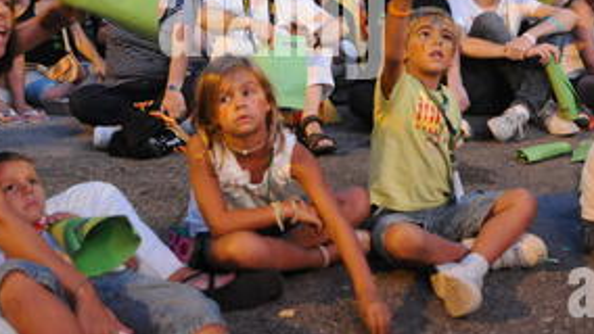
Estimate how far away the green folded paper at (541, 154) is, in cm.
426.2
